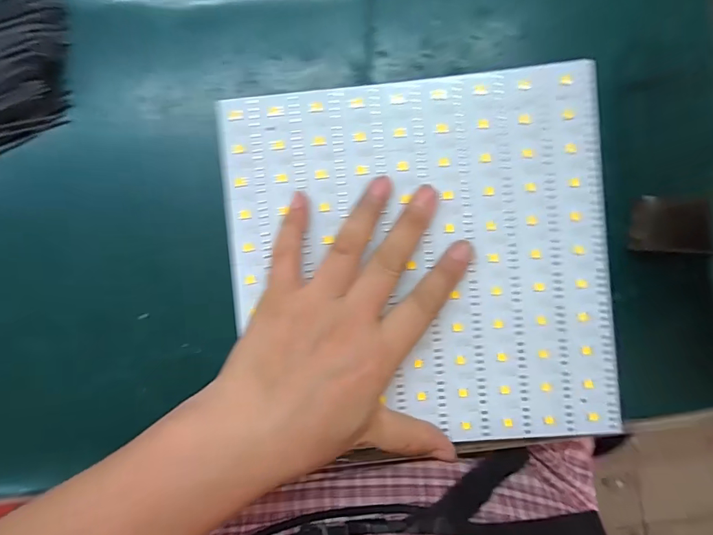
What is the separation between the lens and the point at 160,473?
0.660ft

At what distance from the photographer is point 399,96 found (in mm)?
259

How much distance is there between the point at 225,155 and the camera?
0.254 metres

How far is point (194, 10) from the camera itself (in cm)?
25.0

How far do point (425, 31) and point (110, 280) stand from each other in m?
0.283

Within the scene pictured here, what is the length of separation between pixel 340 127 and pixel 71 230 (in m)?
0.206

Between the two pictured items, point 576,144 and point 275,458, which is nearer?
point 275,458

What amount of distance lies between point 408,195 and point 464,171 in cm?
3.5

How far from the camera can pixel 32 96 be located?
0.236 m

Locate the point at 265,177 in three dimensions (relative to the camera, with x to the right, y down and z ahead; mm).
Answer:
(-54, -54, 258)

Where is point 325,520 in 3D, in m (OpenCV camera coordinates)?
(-0.023, 0.178, 0.309)

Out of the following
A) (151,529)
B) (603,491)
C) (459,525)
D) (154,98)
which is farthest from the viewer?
(603,491)

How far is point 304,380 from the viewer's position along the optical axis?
215 millimetres

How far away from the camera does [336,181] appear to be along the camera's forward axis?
25.9 cm

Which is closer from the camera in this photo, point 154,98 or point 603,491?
point 154,98

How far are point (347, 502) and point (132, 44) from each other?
0.328 meters

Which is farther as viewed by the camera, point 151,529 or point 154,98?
point 154,98

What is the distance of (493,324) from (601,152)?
115 millimetres

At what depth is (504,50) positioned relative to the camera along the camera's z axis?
26.4 centimetres

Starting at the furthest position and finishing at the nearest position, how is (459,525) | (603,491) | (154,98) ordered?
(603,491) → (459,525) → (154,98)

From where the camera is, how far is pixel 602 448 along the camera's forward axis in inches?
44.14

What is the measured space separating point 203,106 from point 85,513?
0.730ft

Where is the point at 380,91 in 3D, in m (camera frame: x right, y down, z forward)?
(0.013, -0.103, 0.258)
